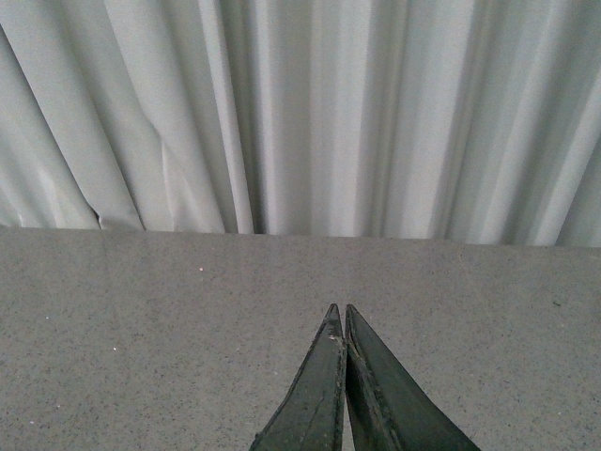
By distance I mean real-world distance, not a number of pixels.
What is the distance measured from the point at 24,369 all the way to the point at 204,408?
0.23 metres

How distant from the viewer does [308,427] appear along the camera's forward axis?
6.1 cm

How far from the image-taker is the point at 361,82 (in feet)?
1.78

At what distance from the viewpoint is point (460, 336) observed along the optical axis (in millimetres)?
461

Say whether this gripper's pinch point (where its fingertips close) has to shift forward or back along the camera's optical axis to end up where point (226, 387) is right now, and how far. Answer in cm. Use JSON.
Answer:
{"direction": "forward", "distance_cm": 30.3}

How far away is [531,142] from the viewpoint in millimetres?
571

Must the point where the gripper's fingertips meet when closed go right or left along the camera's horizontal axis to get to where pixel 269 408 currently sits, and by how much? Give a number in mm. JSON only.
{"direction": "left", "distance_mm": 40}

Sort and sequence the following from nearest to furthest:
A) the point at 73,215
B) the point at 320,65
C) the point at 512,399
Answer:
the point at 512,399
the point at 320,65
the point at 73,215

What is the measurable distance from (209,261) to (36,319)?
245mm

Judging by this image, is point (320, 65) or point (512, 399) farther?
point (320, 65)

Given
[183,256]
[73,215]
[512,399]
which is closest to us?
[512,399]

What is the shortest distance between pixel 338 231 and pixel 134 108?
15.82 inches

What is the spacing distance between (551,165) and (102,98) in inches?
28.75

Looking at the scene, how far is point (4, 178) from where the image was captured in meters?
0.68

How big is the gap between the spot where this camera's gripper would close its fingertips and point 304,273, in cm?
47.9

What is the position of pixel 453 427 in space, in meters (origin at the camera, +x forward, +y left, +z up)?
(0.062, -0.026, -0.033)

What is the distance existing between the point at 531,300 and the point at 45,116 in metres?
0.76

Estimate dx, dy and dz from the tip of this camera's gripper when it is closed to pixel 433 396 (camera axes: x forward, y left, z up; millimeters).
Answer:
(291, -132, -152)

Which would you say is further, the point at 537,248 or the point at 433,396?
the point at 537,248

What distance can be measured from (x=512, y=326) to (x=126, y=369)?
47.6 cm

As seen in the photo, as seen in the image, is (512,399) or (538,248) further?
(538,248)

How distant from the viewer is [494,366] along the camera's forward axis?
42.2 cm

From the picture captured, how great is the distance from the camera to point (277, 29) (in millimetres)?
513

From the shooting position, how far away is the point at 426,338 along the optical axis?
460mm

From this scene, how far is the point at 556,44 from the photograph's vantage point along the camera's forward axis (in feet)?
1.62

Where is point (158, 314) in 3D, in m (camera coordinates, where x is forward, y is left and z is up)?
(0.503, 0.192, -0.114)

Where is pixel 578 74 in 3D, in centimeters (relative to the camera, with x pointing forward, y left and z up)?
(52.7, -39.5, 22.1)
